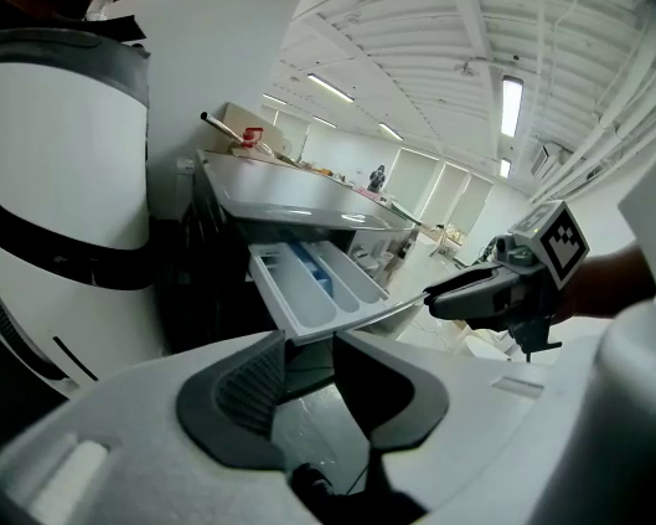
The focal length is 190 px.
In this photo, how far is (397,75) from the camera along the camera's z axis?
206.7cm

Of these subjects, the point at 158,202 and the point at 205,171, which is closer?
the point at 205,171

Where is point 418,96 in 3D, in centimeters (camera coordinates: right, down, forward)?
(171.1, -292.0, 245.0)

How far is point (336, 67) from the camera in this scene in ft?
7.807

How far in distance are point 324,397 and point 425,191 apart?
19.737 feet

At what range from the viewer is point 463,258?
16.550 feet

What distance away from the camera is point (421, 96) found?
2.416 m

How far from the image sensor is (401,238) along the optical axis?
1.554 feet

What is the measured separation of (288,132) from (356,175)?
9.396 ft

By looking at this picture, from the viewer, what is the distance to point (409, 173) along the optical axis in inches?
206.71

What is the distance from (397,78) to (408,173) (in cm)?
337.8

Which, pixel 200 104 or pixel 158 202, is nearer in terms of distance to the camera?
pixel 200 104

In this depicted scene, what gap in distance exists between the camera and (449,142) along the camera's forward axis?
3.763m

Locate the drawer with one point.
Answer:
(318, 287)

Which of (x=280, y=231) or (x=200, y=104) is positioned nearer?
(x=280, y=231)

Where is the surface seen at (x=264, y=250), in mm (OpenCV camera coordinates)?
(-77, -14, 219)

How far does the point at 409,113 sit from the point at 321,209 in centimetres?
475.8

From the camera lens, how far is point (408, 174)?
5275 millimetres
